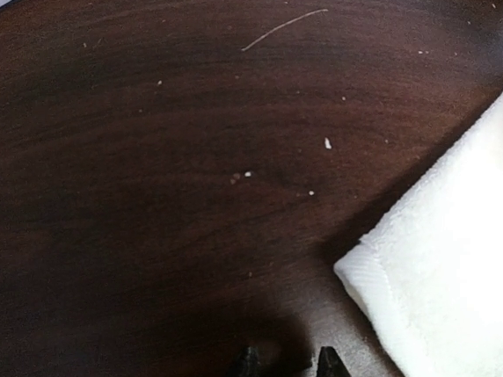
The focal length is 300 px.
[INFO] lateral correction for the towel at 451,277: right
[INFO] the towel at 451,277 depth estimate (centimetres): 11.4
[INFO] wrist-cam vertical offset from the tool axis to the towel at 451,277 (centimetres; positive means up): 1.2
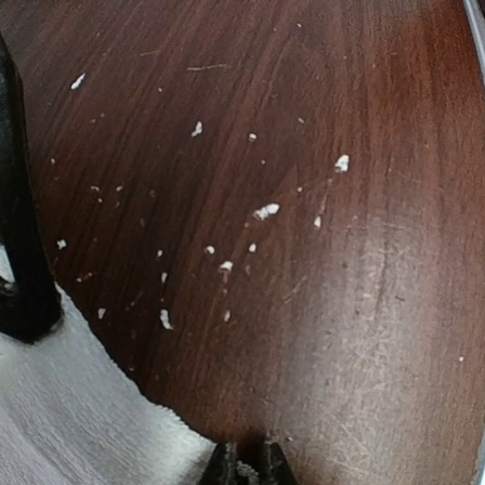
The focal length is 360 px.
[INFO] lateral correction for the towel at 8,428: left
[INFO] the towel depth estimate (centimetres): 8.8
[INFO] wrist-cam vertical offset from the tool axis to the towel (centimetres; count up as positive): 0.6
